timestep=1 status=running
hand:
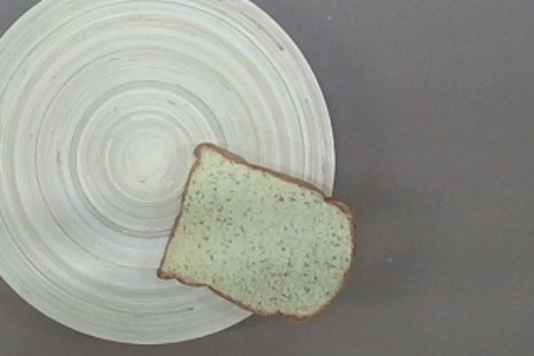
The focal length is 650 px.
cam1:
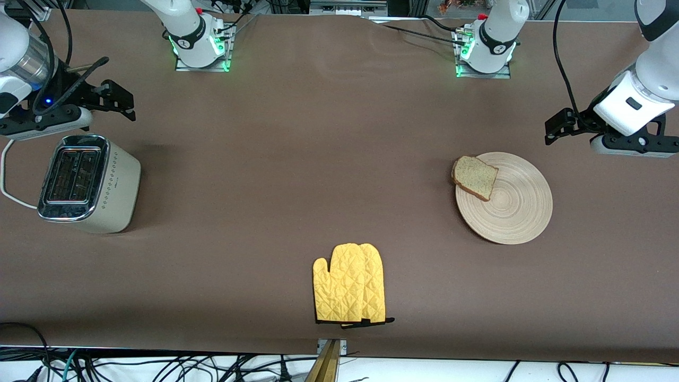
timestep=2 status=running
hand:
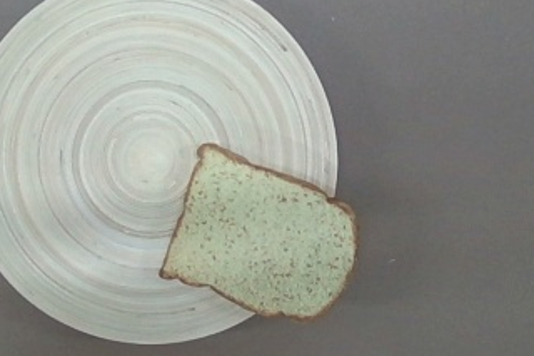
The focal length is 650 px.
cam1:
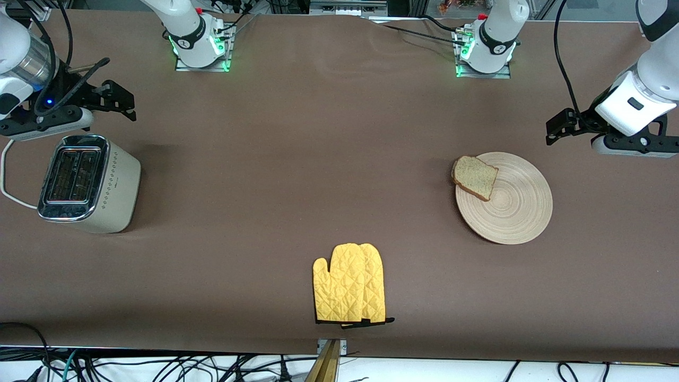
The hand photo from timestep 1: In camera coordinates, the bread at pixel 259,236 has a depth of 50.8 cm.
